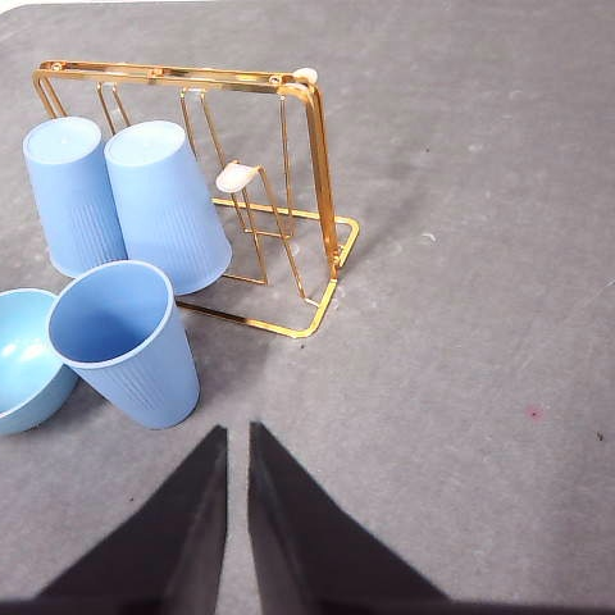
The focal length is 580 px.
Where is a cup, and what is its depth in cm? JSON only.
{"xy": [115, 329], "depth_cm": 39.8}
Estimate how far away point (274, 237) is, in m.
0.512
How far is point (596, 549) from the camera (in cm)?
31.1
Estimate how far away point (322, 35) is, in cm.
70.8
